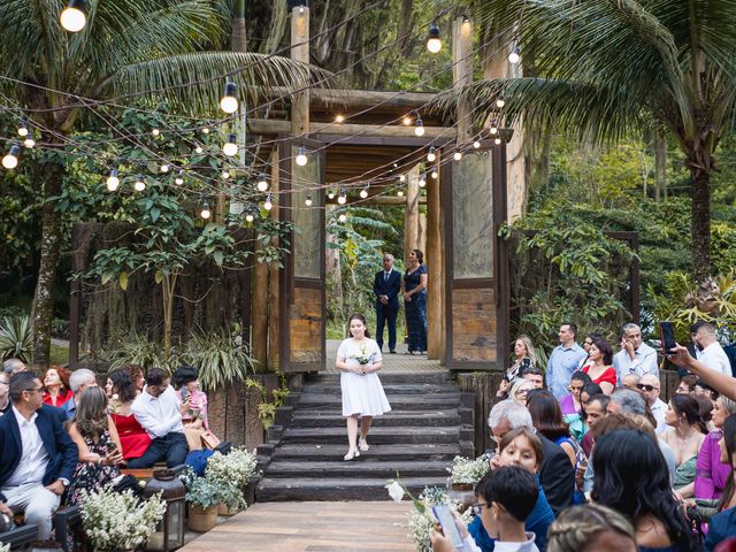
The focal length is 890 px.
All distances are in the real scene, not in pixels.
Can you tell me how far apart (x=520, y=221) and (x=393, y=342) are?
452 centimetres

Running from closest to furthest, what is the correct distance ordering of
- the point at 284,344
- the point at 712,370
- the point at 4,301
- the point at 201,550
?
the point at 712,370, the point at 201,550, the point at 284,344, the point at 4,301

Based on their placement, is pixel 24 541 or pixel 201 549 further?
pixel 201 549

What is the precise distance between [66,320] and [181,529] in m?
11.3

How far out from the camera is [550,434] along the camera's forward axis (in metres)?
5.06

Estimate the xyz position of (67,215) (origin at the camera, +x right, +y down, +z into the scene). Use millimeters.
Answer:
(-4714, -946, 13922)

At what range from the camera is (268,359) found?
39.1 ft

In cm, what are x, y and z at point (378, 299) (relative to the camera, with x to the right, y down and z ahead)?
(19, 40, 1511)

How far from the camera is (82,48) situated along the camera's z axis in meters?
11.0

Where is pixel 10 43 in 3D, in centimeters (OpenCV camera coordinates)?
(-432, -282, 1075)

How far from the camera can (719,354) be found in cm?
707

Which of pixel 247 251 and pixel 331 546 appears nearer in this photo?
pixel 331 546

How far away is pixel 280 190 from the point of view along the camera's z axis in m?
11.8

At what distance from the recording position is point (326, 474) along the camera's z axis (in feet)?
33.2

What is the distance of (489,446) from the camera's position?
454 inches

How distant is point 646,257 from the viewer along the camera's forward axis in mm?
16062

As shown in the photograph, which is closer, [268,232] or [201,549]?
[201,549]

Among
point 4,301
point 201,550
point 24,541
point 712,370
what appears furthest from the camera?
point 4,301

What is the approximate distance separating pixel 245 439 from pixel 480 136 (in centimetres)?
516

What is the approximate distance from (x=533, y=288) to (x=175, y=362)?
4881 mm

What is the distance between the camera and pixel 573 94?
38.2 ft

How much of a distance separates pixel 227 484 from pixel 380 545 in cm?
191

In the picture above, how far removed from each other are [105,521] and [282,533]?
2.01m
